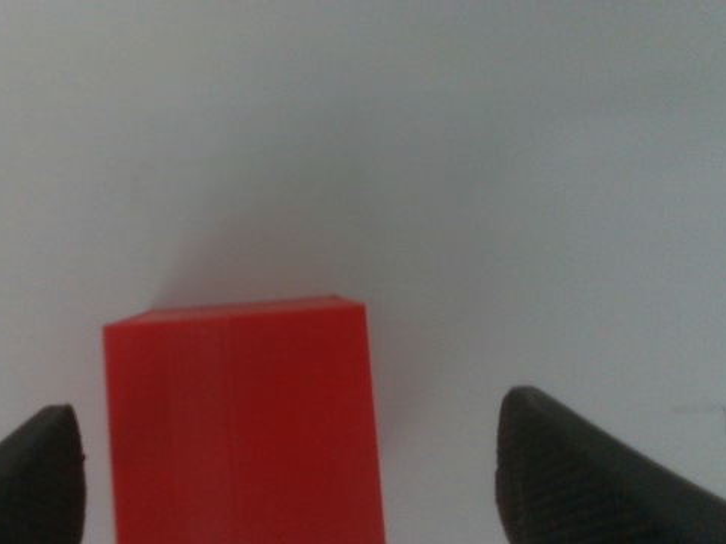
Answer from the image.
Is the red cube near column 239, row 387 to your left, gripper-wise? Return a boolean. true
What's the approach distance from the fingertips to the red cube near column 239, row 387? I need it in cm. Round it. 2 centimetres more.
